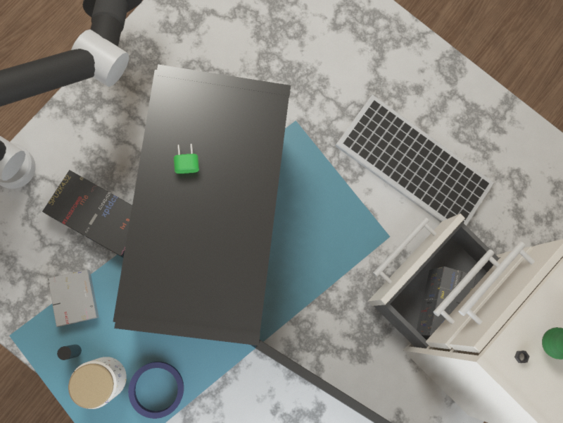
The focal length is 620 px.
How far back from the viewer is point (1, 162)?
1.039 meters

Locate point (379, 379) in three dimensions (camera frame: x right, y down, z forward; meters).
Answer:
(0.183, 0.314, 1.165)

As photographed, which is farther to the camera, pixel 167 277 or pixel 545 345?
pixel 167 277

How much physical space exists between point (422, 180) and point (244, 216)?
1.448 ft

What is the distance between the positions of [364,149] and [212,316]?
49.1 cm

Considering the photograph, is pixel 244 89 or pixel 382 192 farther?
pixel 382 192

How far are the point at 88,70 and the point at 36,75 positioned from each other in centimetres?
7.8

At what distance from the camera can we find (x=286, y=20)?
1.267 m

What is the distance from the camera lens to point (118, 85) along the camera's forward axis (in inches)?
47.50

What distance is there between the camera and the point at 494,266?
108.9 centimetres

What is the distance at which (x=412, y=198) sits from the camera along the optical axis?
121.8 cm

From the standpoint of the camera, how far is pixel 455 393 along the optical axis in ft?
3.643

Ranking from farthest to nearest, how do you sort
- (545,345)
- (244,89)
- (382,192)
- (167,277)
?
(382,192) > (244,89) > (167,277) > (545,345)

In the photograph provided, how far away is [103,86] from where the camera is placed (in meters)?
1.203

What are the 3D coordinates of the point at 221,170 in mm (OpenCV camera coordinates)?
(-92, -62, 953)

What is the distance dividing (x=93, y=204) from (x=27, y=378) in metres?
0.835

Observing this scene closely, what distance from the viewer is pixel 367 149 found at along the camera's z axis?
1222mm

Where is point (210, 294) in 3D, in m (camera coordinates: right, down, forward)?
(-0.105, 0.122, 0.920)

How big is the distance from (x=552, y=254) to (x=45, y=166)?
88.7 cm

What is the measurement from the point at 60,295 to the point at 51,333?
0.074 meters

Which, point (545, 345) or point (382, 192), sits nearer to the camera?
point (545, 345)

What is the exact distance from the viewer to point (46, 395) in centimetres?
170.9

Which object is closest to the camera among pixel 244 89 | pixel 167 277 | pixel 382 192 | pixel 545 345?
pixel 545 345
